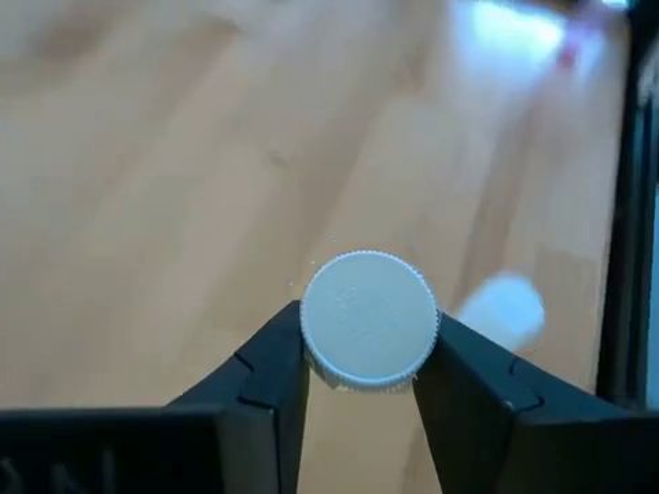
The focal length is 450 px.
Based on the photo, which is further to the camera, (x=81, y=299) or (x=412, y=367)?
(x=81, y=299)

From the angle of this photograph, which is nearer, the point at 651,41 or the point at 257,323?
the point at 257,323

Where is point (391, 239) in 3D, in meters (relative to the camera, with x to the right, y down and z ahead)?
(0.042, -0.005, 0.302)

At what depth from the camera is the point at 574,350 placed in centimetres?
28.0

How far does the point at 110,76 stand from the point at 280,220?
0.188m

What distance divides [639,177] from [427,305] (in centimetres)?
34.8

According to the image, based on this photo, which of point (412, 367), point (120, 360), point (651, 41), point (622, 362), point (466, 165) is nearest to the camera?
point (412, 367)

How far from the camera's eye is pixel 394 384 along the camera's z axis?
0.083 metres

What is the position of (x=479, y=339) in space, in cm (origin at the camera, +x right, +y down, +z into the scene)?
(2.8, 1.7, 8.3)

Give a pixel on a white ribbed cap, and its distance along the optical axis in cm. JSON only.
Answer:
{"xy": [368, 319], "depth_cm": 8.6}

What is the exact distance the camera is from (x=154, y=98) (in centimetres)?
33.9

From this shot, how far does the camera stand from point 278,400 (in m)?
0.067

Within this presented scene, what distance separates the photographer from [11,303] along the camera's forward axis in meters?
0.254

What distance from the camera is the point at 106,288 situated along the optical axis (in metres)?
0.265

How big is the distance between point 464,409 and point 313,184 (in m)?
0.258

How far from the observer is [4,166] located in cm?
29.7

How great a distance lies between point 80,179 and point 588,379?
1.159ft

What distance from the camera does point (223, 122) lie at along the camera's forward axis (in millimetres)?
334
